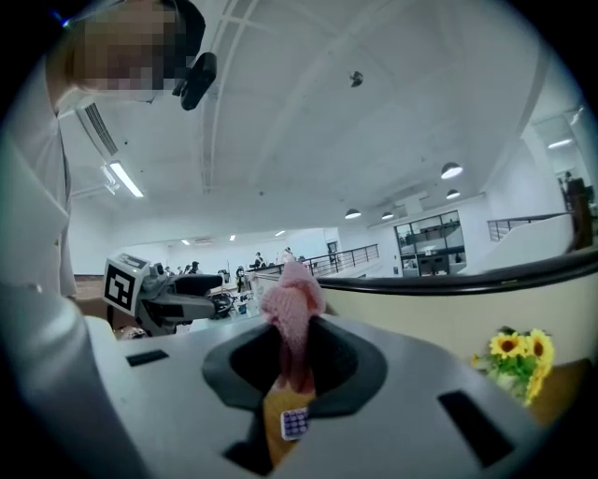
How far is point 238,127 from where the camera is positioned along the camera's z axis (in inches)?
78.66

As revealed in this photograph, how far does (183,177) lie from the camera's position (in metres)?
2.547

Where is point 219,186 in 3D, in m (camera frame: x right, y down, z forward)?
(-2.236, -1.525, 3.480)

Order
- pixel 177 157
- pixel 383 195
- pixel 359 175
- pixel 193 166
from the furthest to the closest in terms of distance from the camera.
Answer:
pixel 383 195, pixel 359 175, pixel 193 166, pixel 177 157

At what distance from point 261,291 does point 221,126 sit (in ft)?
8.873

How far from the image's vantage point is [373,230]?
636.8 cm

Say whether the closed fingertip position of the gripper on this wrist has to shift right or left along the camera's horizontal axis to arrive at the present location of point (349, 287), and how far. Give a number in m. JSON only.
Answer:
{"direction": "right", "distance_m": 0.235}

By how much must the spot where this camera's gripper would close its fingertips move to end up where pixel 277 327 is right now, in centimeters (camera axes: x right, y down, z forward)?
(-0.7, 0.1, -2.7)

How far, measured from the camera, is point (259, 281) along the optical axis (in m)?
1.725

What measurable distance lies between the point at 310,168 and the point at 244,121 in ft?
6.781

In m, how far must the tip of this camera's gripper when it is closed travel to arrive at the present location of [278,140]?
3.257

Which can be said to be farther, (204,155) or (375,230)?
(375,230)

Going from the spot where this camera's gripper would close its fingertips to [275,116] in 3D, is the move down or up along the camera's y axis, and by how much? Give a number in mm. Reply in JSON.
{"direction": "up", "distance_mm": 2227}

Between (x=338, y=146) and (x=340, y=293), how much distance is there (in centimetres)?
335.4

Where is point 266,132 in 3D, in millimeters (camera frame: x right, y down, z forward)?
(-625, -2082, 2271)

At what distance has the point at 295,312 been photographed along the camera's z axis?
8.6 cm

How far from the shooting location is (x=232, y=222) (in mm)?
3797

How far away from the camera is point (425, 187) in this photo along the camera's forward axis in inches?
156.42

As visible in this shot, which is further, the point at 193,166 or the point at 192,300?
the point at 193,166

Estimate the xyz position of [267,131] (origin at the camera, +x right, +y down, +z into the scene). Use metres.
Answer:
(-0.605, -2.090, 2.256)

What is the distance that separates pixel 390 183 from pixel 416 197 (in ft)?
4.011

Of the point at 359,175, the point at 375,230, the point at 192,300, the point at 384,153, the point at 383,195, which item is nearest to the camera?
the point at 192,300

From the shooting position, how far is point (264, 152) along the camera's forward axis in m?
2.788

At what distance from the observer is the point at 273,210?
4191mm

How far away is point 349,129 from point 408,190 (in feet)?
12.647

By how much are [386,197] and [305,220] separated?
3652 millimetres

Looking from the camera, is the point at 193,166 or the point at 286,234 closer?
the point at 193,166
